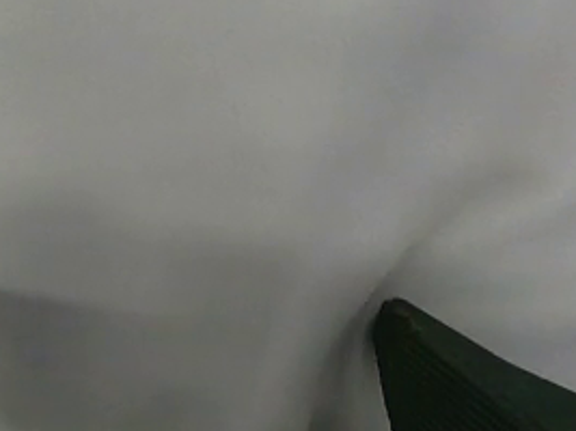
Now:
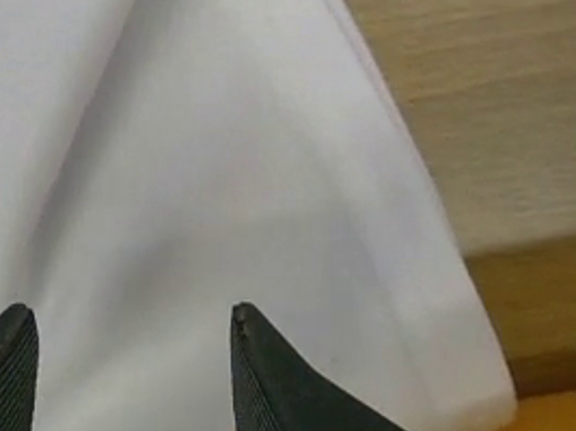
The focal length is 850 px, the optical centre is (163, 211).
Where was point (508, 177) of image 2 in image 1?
out of view
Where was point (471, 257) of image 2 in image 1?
out of view
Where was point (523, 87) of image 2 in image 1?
out of view
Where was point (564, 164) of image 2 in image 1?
out of view
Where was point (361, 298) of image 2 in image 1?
out of view
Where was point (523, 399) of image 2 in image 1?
out of view
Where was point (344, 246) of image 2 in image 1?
out of view
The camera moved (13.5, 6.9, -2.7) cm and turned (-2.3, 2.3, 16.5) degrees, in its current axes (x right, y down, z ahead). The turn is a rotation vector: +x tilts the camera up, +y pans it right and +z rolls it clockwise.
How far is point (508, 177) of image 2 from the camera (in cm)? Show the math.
Same point in image 1: out of view, so can't triangulate
Depth by eye: about 18.1 cm
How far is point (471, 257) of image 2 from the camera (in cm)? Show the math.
Same point in image 1: out of view, so can't triangulate
Depth by eye: about 18.6 cm
